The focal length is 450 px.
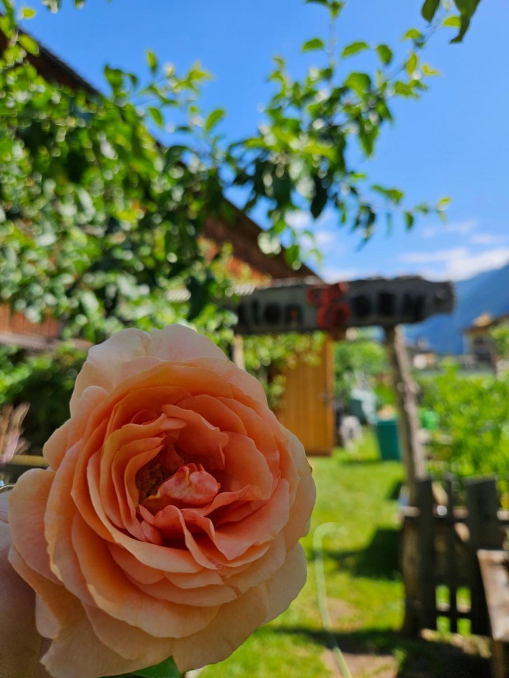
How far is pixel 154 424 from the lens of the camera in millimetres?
344

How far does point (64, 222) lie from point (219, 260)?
3.30ft

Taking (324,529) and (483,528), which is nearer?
(483,528)

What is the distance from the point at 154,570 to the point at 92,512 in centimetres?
6

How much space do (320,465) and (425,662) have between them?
665 centimetres

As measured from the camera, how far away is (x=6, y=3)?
136 cm

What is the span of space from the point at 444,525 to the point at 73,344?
529cm

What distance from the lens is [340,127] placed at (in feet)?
5.70

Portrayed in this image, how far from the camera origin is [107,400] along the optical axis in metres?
0.33

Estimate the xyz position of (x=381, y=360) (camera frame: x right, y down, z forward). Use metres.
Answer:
(5.67, 0.96, 19.97)

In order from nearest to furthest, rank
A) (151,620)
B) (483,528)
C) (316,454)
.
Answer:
(151,620), (483,528), (316,454)

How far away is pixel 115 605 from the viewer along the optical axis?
282mm

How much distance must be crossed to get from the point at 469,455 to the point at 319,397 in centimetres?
654

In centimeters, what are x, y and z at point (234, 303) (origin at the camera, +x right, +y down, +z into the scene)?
(-10, -18, 222)

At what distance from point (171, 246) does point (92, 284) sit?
0.62m

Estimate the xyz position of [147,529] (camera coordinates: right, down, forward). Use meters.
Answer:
(-0.07, 0.13, 0.31)

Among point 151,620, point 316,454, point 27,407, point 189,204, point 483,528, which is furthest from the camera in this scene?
point 316,454

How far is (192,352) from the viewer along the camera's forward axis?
1.29ft

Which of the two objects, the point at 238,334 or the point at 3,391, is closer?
the point at 238,334

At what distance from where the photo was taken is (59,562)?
0.28 m

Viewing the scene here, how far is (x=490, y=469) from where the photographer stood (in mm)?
4301

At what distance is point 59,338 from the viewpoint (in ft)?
22.7
